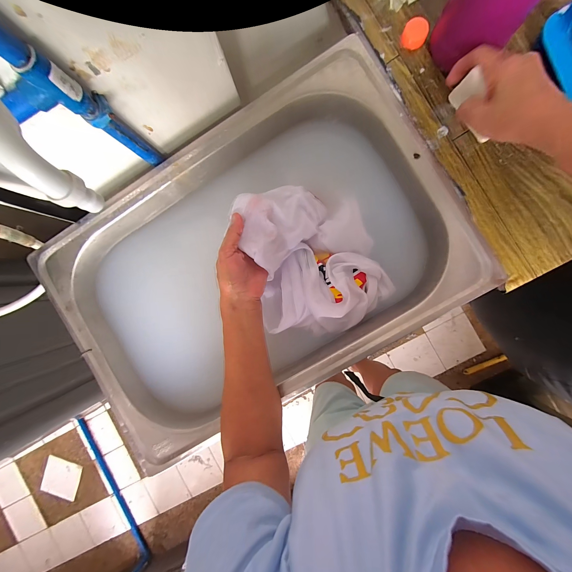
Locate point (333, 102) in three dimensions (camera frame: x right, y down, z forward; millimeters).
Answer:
(69, -267, 356)

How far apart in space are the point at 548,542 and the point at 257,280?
0.314 m

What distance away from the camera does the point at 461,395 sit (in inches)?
9.63

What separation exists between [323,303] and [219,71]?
34.2 cm

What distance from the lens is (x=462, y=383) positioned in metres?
1.141

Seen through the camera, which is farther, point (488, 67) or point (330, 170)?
point (330, 170)

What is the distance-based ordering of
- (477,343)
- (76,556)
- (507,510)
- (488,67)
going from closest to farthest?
(507,510) < (488,67) < (477,343) < (76,556)

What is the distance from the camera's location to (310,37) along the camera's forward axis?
0.427 meters

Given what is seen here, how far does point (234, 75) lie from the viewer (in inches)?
16.00

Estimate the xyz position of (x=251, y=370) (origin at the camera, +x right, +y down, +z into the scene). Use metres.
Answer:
(-0.045, 0.112, 0.323)

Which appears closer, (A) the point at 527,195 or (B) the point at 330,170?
(A) the point at 527,195

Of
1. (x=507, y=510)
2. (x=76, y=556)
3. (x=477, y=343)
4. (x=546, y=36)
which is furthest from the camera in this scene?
(x=76, y=556)

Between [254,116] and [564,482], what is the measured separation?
469mm

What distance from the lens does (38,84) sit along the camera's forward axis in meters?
0.217

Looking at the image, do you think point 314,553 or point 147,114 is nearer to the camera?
point 314,553

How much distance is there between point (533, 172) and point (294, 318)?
1.255 ft

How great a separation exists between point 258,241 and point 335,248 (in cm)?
13.3

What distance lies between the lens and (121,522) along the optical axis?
125.9cm

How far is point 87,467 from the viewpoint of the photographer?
1289 mm

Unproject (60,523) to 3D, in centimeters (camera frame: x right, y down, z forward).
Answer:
(-119.8, 126.1, 129.8)

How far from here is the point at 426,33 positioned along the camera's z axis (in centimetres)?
32.6

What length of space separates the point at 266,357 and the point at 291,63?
1.685 feet

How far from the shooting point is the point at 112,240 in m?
0.408
